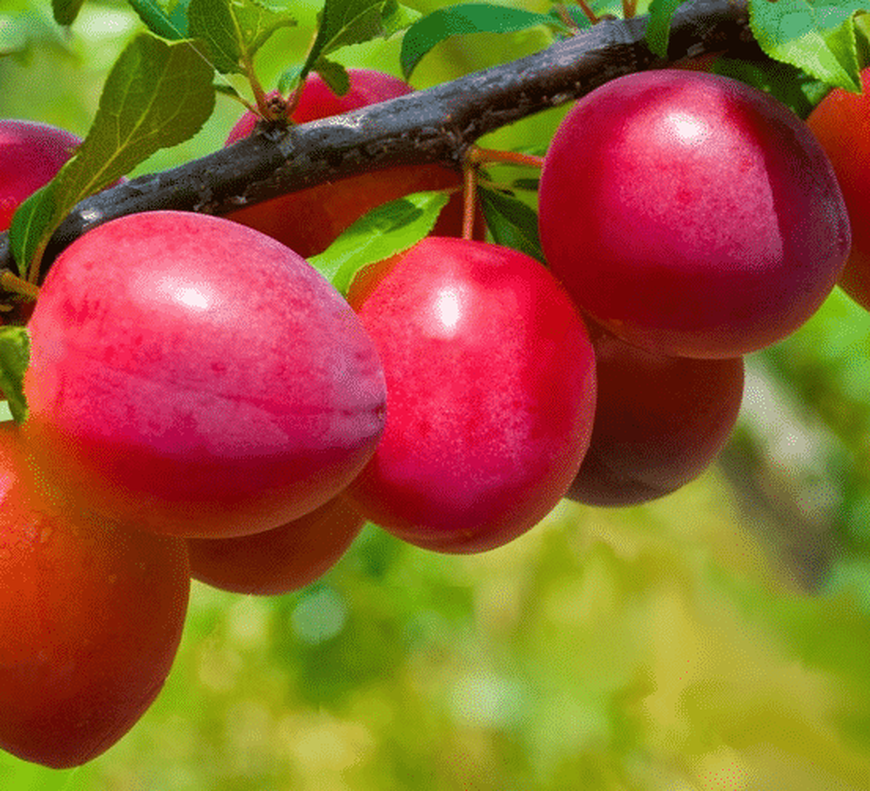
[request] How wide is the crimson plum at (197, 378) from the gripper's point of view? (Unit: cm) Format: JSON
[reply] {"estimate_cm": 3.9}
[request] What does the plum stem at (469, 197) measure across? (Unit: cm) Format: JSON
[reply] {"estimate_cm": 0.2}
